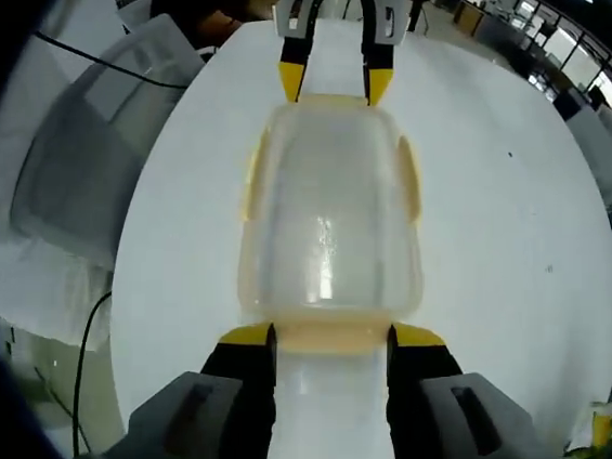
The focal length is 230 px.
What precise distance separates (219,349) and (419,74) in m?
0.507

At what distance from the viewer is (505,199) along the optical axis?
233 mm

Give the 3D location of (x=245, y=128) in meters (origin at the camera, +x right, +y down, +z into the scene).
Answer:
(-0.082, -0.132, 0.275)

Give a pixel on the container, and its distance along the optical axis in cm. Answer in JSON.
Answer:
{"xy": [330, 210], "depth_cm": 18.9}

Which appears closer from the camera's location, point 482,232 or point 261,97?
point 482,232

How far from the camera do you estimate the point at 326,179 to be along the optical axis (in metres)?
0.198

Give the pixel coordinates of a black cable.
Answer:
(81, 340)

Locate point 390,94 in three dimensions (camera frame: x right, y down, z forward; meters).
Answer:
(0.130, -0.215, 0.302)

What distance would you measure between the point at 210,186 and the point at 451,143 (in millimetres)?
326

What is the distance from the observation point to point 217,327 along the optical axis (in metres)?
0.192

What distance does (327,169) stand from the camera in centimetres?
20.0

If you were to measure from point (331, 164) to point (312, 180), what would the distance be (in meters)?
0.024

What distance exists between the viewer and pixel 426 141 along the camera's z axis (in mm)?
266

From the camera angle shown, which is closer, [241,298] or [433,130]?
[241,298]

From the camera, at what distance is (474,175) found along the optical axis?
246 mm

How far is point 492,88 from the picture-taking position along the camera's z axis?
0.350 meters

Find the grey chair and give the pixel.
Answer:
(70, 176)

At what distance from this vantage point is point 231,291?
8.03 inches

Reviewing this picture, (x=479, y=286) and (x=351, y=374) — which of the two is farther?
(x=479, y=286)

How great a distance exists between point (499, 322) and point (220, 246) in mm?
322
